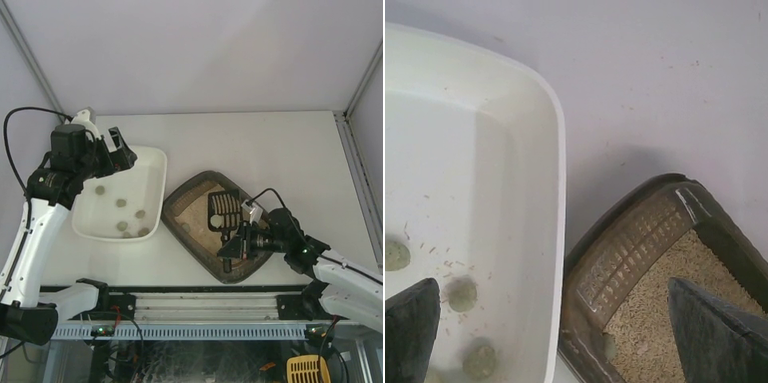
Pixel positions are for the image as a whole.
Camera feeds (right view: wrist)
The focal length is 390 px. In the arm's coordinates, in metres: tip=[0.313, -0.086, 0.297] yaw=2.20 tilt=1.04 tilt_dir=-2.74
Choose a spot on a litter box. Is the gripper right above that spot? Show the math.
Litter box: pixel (635, 261)
Spot straight below the gripper: (464, 288)
Error right in the picture ≈ 0.168 m
Error up in the picture ≈ 0.026 m
Picture right, in the arm's axes = (cos(yaw), sin(yaw)) = (cos(2.20), sin(2.20)) = (-0.589, 0.808)
Picture up, in the arm's axes = (-sin(yaw), cos(yaw)) = (-0.808, -0.589)
Move = error right × picture right + error up × picture up = 0.168 × (-0.589, 0.808) + 0.026 × (-0.808, -0.589) = (-0.120, 0.120) m
Goal = tip + move = (0.313, -0.086) + (-0.120, 0.120) = (0.193, 0.034) m
Distance to move = √((-0.120)² + 0.120²) = 0.170 m
Lined up (within 0.02 m)? 0.170 ≥ 0.02, so no
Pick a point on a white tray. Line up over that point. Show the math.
White tray: pixel (558, 150)
Spot straight below the gripper: (464, 288)
Error right in the picture ≈ 0.078 m
Error up in the picture ≈ 0.133 m
Picture right, in the arm's axes = (cos(yaw), sin(yaw)) = (cos(2.20), sin(2.20)) = (-0.589, 0.808)
Picture up, in the arm's axes = (-sin(yaw), cos(yaw)) = (-0.808, -0.589)
Move = error right × picture right + error up × picture up = 0.078 × (-0.589, 0.808) + 0.133 × (-0.808, -0.589) = (-0.153, -0.015) m
Goal = tip + move = (0.313, -0.086) + (-0.153, -0.015) = (0.160, -0.101) m
Distance to move = √((-0.153)² + (-0.015)²) = 0.154 m
Lined up to begin with (within 0.02 m)? 0.154 ≥ 0.02, so no
